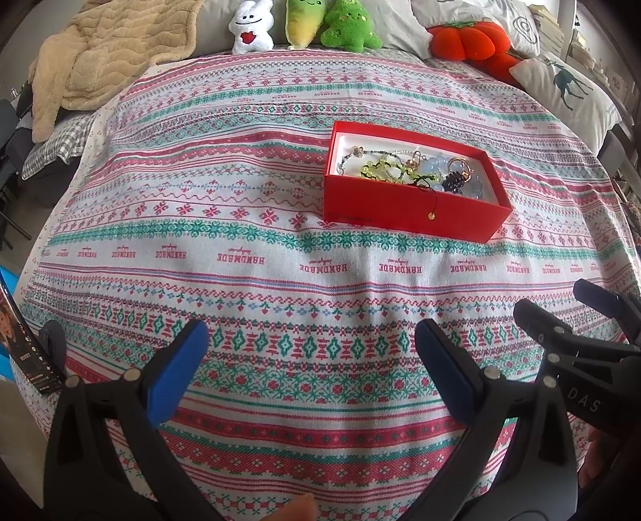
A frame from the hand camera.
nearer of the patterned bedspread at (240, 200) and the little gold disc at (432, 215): little gold disc
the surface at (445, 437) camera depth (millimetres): 119
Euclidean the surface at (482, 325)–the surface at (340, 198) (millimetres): 170
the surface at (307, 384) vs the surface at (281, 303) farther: surface at (281, 303)
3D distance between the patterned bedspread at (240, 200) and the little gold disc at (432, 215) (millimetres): 180
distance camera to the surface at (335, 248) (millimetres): 212
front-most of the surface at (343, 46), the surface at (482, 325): surface at (482, 325)
